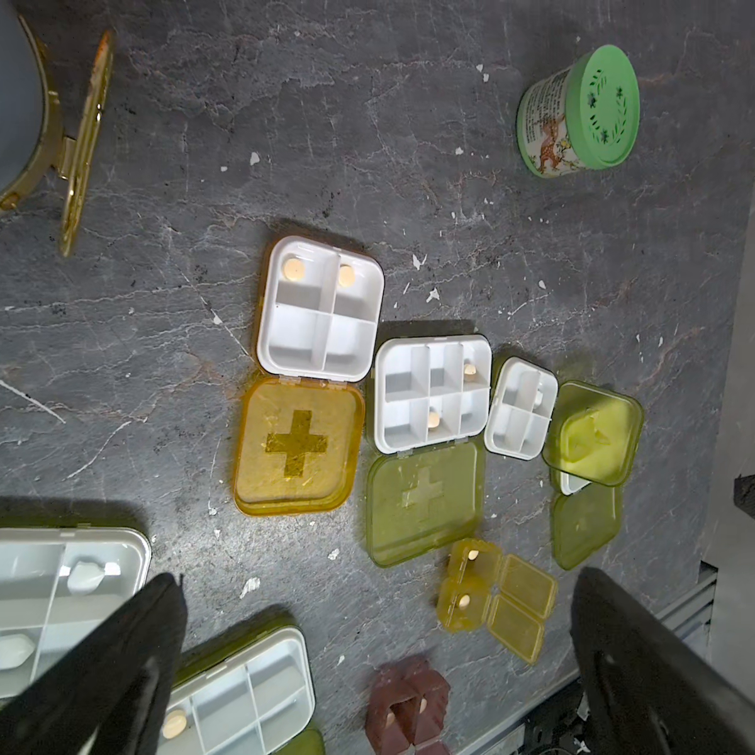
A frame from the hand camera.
The left-right offset of the white tray near [318, 328] with respect to the end effector is 0.031 m to the left.
The vertical component of the white tray near [318, 328]'s offset from the gripper axis, in the wrist image, is 0.003 m up.
The distance between the camera and the white tray near [318, 328] comes out to 0.220 m.
